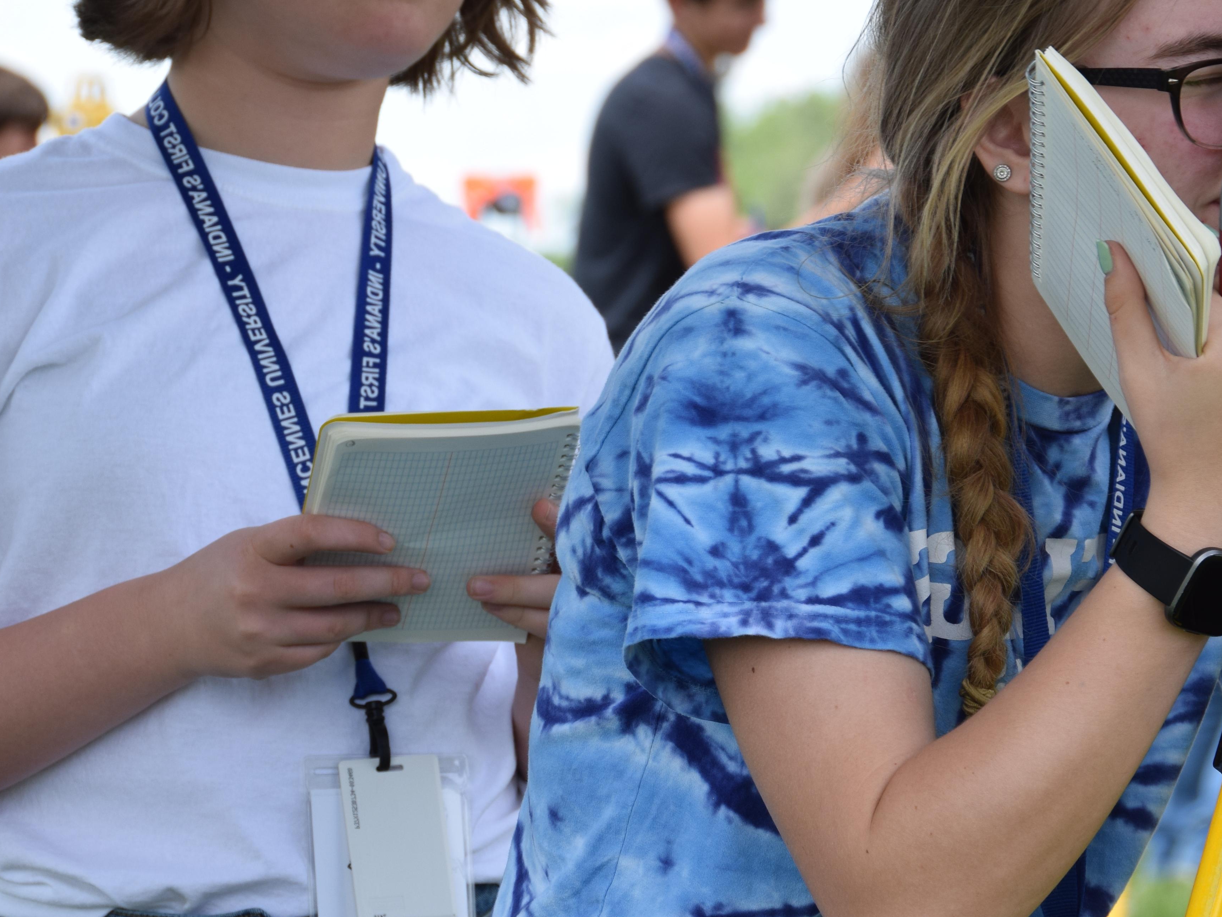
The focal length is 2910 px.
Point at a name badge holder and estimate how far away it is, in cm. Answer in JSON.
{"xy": [389, 881], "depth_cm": 154.9}
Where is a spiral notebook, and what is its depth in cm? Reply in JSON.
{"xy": [1106, 206], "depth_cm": 129.7}
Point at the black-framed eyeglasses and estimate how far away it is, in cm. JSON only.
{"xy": [1208, 96], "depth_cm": 142.6}
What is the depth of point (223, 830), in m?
1.535
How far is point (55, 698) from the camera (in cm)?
149.0
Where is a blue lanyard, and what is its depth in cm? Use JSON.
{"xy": [269, 343], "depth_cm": 159.4}
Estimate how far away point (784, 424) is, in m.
1.301
